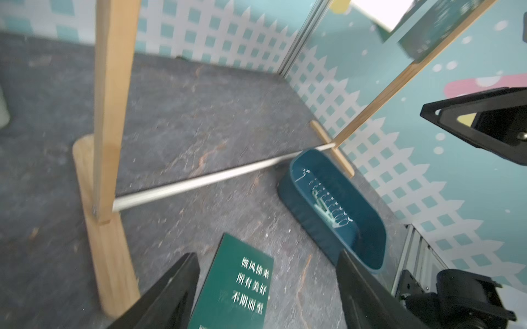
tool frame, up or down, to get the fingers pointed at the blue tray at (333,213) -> Move down.
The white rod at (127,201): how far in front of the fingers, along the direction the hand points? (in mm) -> Around 125mm to go.
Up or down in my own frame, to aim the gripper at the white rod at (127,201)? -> Go down.
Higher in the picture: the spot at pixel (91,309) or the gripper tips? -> The gripper tips are higher in the picture.
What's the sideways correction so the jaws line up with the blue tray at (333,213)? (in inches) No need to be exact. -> Maybe 6in right.
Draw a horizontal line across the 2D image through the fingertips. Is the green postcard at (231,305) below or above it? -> In the 2D image, the green postcard at (231,305) is below the fingertips.
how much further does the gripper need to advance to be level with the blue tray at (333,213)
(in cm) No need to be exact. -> Roughly 27cm.
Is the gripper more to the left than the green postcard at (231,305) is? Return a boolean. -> false
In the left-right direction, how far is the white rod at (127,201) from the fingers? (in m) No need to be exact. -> That's 0.18m left.
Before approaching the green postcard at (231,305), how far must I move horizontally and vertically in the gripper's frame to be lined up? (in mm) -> Go 45mm left and 176mm down.
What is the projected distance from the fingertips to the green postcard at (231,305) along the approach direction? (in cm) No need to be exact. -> About 7cm along the axis.
